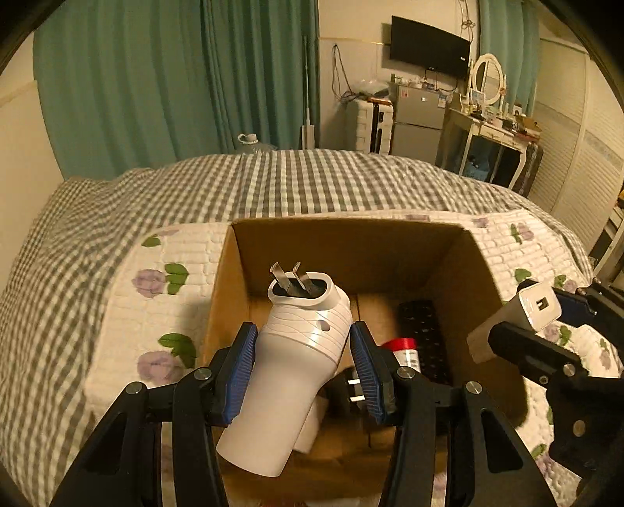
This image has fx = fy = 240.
Point to a red-capped bottle, then give the depth in cm. -> (404, 351), 19.3 cm
Which is the more distant of the spot at pixel (121, 244) and the white plug adapter at (296, 363)? -> spot at pixel (121, 244)
